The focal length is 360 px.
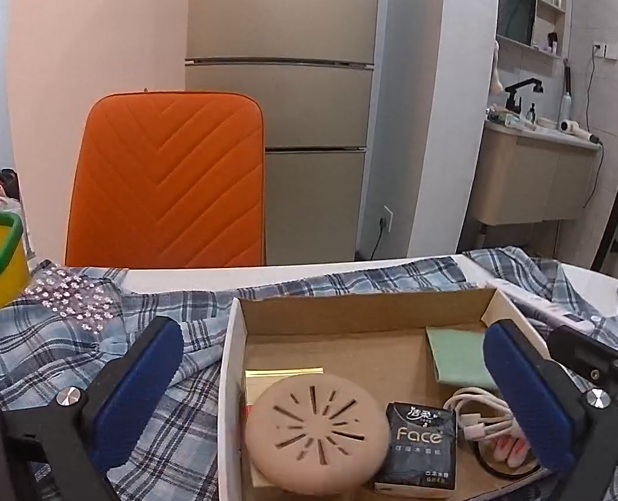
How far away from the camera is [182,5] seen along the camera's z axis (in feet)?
3.589

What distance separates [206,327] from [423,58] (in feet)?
3.862

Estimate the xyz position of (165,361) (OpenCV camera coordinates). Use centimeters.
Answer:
(-4.3, 3.4, 9.9)

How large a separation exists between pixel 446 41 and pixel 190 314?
113.2cm

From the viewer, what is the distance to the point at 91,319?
0.280 m

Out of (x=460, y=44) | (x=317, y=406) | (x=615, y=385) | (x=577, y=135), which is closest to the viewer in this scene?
(x=615, y=385)

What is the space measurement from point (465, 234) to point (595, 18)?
155.2 cm

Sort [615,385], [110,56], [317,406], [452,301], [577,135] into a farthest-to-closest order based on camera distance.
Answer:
[577,135]
[110,56]
[452,301]
[317,406]
[615,385]

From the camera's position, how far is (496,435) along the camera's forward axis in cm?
19.4

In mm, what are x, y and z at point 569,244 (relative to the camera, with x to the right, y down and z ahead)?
(1541, 4, 1727)

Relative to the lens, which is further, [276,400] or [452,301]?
[452,301]

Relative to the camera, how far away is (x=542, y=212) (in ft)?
4.666

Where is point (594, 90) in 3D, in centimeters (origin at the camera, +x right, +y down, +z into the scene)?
(158.1, -85.0, 137.2)

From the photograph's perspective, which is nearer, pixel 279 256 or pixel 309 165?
pixel 309 165

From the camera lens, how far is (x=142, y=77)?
120.4cm

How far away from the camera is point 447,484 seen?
0.543 ft

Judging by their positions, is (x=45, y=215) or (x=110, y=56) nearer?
(x=110, y=56)

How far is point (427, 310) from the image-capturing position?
31.1cm

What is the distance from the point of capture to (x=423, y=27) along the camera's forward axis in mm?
1040

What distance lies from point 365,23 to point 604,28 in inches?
63.35

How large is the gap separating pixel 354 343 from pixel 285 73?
79.6 centimetres

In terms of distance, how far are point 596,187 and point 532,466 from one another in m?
1.995

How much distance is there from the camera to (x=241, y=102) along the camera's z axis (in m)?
0.500
